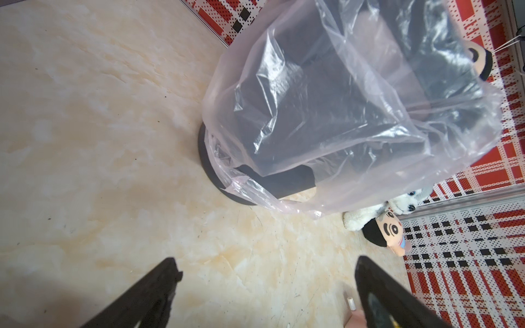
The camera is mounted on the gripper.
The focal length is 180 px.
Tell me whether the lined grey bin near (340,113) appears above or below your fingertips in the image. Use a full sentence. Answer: In the image, the lined grey bin near (340,113) is above the fingertips.
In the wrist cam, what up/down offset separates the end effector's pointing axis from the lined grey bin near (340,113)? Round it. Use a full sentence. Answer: For the arm to point straight at the lined grey bin near (340,113), its up/down shift in the gripper's own frame is 6 cm up.
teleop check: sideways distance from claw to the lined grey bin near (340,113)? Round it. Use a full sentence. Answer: The left/right gap between the gripper fingers and the lined grey bin near (340,113) measures 5 cm right.
